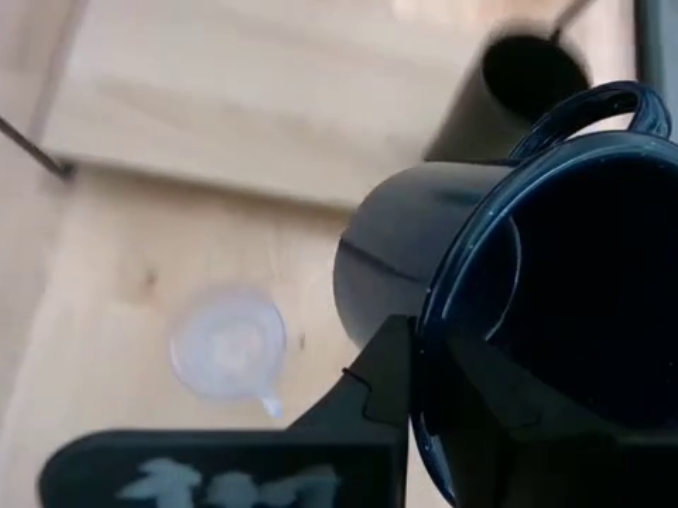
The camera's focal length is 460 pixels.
Between the spot at (86, 123) and the spot at (442, 95), which is at greater depth?

spot at (442, 95)

Find the distance between the spot at (585, 75) and the camera. [inches] Leave out the unit.

10.8

Camera-to-spot at (544, 137) range, in inches? Leave out the unit.

5.5

I'm wondering how far the spot at (585, 75) is from the spot at (86, 123). [inches] Leave out the unit.

13.8

quick check: the spot at (260, 237) or the spot at (486, 30) closer to cam?

spot at (260, 237)

Camera-to-spot at (376, 373) range, in inches? Leave out the unit.

2.9

I want to know how far the spot at (486, 30) is from the spot at (442, 95). [inches] Leave out the unit.

5.9

